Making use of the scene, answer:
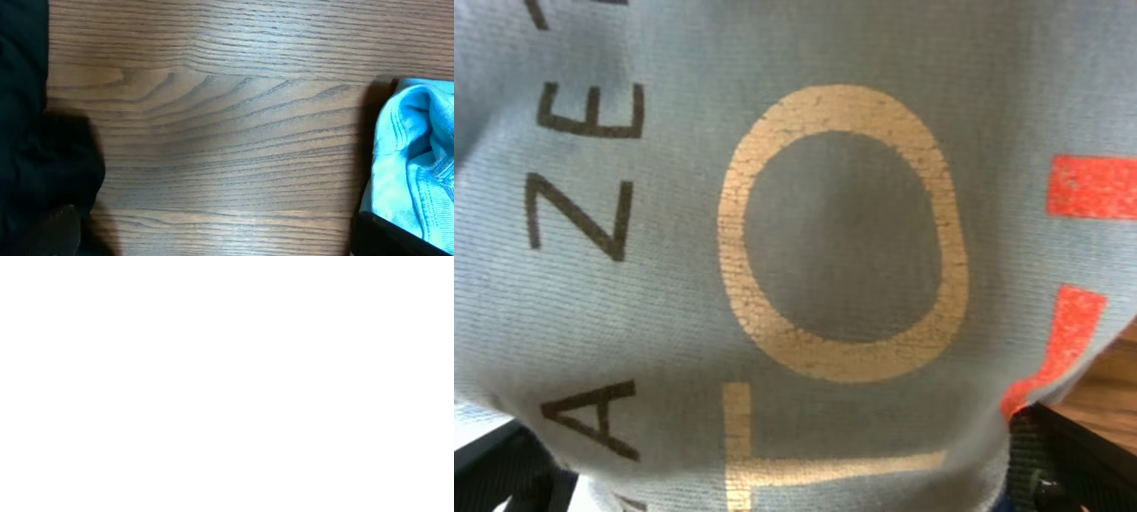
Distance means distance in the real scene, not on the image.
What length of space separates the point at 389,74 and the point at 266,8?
12.0cm

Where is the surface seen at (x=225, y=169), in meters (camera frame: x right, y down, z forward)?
(-0.002, 0.036, 0.252)

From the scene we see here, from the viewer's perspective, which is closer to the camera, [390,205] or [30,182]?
[30,182]

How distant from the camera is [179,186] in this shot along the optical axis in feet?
0.82

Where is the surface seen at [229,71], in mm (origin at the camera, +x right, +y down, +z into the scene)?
(2, -46, 231)

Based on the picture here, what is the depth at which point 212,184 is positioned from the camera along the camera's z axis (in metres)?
0.25

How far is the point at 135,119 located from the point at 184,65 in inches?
2.35

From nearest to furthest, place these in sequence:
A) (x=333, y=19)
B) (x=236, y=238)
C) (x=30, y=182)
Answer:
(x=30, y=182) → (x=333, y=19) → (x=236, y=238)

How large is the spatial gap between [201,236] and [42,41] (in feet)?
0.69

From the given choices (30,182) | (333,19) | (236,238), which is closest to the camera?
(30,182)

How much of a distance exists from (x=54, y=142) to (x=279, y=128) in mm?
177

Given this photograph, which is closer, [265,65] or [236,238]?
[265,65]

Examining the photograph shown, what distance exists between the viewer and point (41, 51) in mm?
206

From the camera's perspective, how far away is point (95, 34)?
0.698ft

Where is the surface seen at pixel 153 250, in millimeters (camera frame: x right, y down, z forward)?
(-68, 113, 265)

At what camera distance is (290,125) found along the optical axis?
0.812 feet

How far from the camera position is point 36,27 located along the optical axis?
0.659 feet

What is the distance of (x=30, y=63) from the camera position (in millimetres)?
203

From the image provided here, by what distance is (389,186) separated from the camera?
0.24 metres

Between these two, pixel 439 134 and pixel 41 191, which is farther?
pixel 439 134

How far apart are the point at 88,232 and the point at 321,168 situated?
0.21 m

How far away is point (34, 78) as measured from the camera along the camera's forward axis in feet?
0.68

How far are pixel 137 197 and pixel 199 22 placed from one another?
0.513 ft
